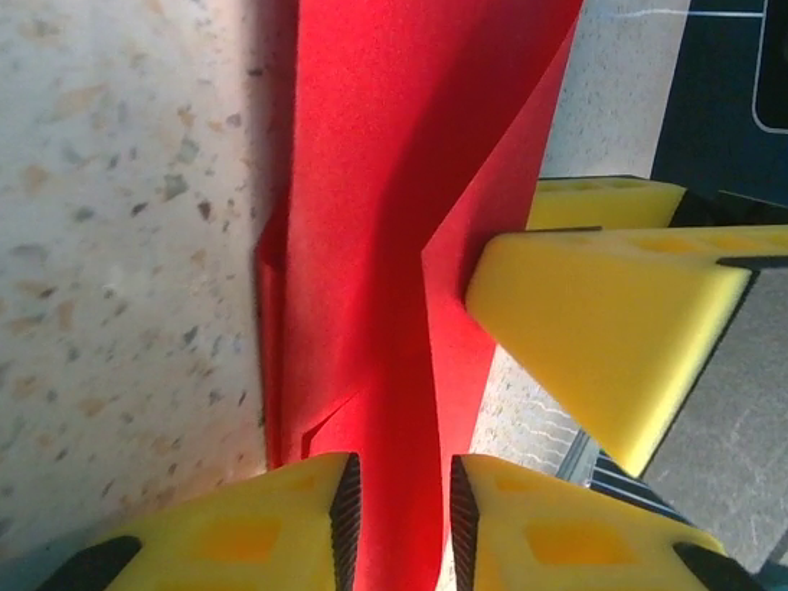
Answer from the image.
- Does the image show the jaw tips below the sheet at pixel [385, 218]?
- Yes.
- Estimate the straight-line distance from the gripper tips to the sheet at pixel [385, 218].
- About 4 centimetres from the sheet at pixel [385, 218].
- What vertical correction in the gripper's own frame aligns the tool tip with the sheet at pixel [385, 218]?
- Go 4 centimetres up.
